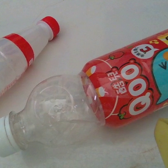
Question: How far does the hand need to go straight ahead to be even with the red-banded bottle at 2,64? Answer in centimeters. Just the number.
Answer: 7.8

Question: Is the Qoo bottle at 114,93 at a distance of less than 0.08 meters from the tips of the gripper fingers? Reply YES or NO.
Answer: YES

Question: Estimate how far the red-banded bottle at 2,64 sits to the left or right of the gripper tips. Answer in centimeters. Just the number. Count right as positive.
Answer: -7.2

